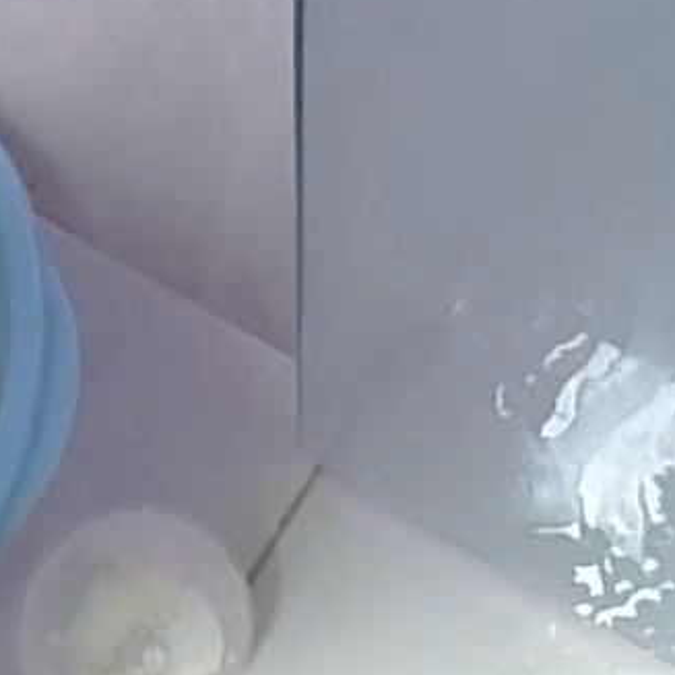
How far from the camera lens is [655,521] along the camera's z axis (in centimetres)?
50.1

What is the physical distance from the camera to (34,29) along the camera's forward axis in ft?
1.984

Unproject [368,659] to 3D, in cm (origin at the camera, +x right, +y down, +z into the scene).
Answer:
(1.1, 11.6, 47.4)

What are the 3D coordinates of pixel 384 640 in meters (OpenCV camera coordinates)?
(0.017, 0.110, 0.477)

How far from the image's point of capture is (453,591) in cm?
48.6

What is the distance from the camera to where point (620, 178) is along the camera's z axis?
0.579 metres

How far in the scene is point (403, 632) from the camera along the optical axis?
0.479 meters

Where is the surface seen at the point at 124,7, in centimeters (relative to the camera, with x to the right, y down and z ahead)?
(-10.0, -15.5, 61.0)

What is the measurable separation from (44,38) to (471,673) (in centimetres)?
34.4

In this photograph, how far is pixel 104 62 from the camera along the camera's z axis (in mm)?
601

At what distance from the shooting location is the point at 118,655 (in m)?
0.471

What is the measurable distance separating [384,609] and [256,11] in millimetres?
282

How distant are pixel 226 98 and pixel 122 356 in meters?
0.144

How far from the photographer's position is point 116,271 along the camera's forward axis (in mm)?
525

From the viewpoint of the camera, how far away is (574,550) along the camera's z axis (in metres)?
0.492

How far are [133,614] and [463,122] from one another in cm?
27.6
